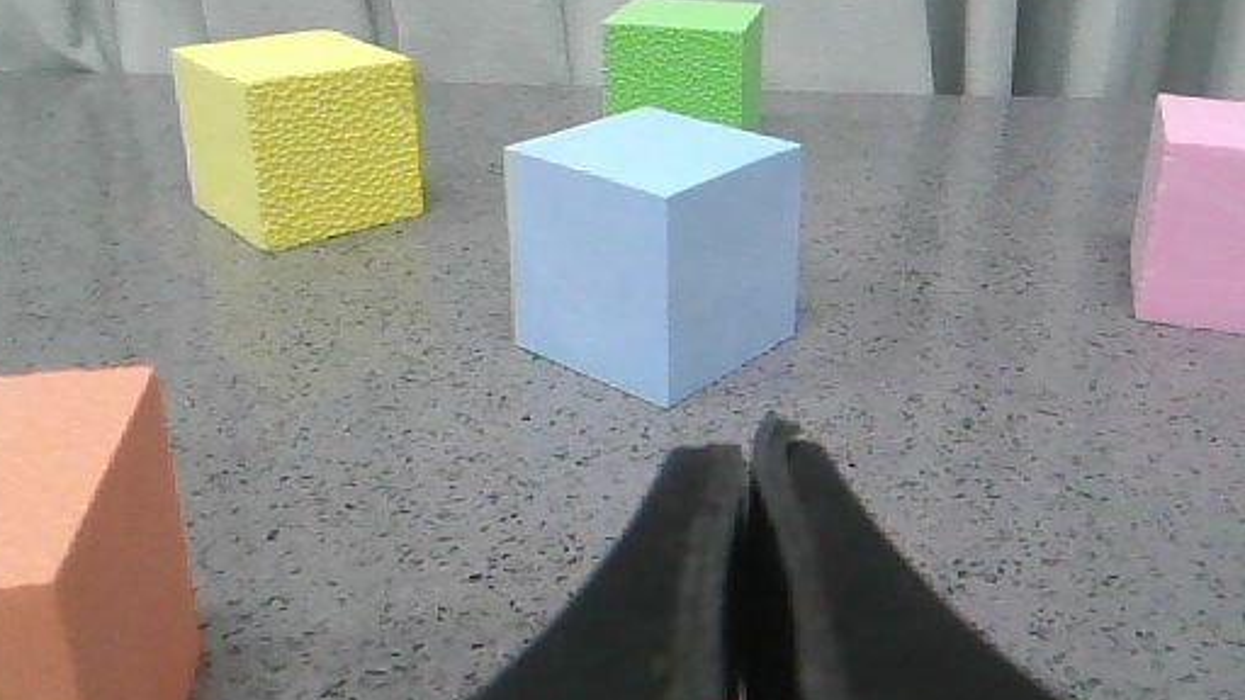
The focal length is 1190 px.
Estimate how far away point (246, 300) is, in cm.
37.6
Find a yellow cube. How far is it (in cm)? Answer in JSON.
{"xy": [300, 137], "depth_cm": 40.5}
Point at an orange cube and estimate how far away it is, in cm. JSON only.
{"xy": [59, 603], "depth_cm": 15.5}
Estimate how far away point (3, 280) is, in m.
0.385
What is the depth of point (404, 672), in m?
0.225
